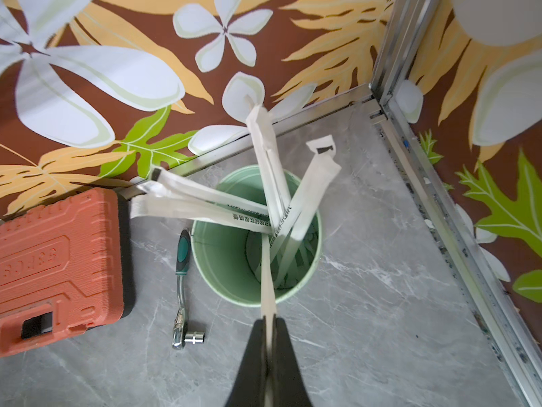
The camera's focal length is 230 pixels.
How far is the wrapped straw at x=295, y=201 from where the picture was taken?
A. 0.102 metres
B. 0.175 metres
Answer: B
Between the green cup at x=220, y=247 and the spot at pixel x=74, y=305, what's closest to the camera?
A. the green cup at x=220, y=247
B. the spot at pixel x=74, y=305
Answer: A
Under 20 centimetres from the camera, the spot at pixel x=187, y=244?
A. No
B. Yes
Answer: A
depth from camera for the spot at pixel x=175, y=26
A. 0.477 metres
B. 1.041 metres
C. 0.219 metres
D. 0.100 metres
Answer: C
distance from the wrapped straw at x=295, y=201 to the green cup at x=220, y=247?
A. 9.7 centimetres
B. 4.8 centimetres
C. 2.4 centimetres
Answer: A
